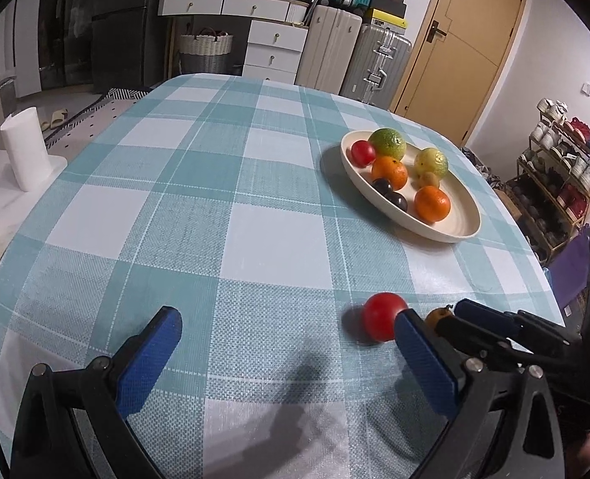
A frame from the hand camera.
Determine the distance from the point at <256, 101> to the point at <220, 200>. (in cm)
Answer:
28.8cm
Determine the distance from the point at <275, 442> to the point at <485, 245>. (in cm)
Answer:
35.3cm
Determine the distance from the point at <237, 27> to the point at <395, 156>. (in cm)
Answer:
175.0cm
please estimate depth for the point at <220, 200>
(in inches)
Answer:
9.1in
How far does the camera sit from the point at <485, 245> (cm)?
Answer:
29.3cm
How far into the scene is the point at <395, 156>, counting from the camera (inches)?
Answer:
12.7in
